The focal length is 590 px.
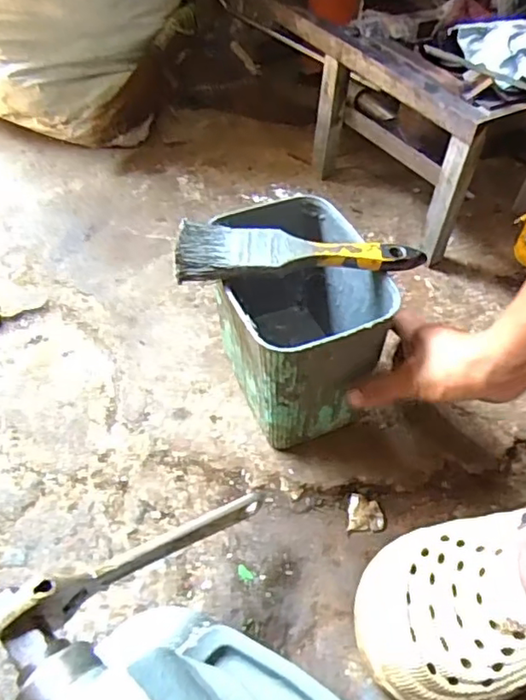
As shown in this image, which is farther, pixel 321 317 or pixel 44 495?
pixel 321 317

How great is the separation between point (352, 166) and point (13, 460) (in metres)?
0.599

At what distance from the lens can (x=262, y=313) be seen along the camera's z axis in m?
0.625

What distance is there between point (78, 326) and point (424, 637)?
0.449 m

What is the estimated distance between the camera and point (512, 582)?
1.422 ft

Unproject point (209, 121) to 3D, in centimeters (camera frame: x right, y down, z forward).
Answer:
(-8.6, -37.3, 93.6)

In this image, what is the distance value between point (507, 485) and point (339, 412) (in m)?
0.178

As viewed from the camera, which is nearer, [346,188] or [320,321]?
[320,321]

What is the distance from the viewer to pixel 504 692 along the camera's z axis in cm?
41.1

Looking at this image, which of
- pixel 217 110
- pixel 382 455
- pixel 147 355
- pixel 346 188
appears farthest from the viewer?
pixel 217 110

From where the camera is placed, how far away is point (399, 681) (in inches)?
16.02

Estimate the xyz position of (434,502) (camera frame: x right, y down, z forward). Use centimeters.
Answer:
(15.4, 13.4, 53.8)

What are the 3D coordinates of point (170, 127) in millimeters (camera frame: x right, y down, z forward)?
(-145, -352, 911)

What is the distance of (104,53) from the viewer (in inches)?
32.99

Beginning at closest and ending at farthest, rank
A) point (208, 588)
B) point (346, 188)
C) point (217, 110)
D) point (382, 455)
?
point (208, 588) → point (382, 455) → point (346, 188) → point (217, 110)

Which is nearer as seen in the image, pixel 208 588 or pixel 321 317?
pixel 208 588

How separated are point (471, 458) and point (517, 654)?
17.3 centimetres

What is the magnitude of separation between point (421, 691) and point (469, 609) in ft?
0.204

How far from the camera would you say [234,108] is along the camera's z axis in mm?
950

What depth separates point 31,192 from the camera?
798 mm

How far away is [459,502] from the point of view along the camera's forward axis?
21.26 inches

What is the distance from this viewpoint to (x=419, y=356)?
462 mm

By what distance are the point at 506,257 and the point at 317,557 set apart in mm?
457
